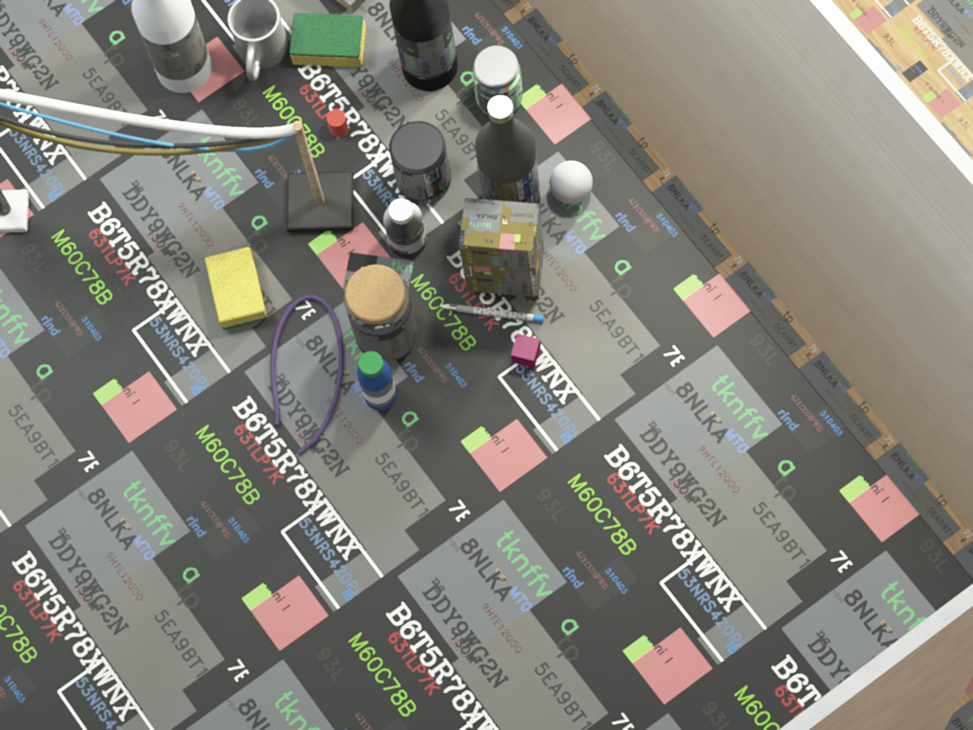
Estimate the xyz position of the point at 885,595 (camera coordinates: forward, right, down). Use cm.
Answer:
(335.8, 49.9, 28.8)

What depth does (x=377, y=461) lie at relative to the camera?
11.332ft

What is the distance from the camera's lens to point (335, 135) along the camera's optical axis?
3605 millimetres

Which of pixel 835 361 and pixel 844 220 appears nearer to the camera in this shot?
pixel 844 220

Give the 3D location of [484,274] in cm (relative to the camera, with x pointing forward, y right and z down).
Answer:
(345.7, -0.3, -11.6)

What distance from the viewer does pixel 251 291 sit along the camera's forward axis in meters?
3.506

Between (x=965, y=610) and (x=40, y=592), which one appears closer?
(x=965, y=610)

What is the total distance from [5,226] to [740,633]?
3.647ft

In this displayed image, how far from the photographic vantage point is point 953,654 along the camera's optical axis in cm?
338.2

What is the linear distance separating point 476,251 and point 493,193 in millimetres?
105

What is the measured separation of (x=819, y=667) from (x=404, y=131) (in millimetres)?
866

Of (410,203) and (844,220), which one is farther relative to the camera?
(844,220)

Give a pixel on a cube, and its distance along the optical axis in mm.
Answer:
(525, 350), 3459 mm

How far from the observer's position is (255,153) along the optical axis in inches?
141.94

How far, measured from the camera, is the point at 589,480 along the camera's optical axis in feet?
11.251

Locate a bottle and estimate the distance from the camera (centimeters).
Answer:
[405, 229], 346.5 centimeters

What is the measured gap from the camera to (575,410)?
3461 millimetres

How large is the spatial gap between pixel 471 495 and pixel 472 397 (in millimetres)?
132

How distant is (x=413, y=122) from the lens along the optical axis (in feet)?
11.445
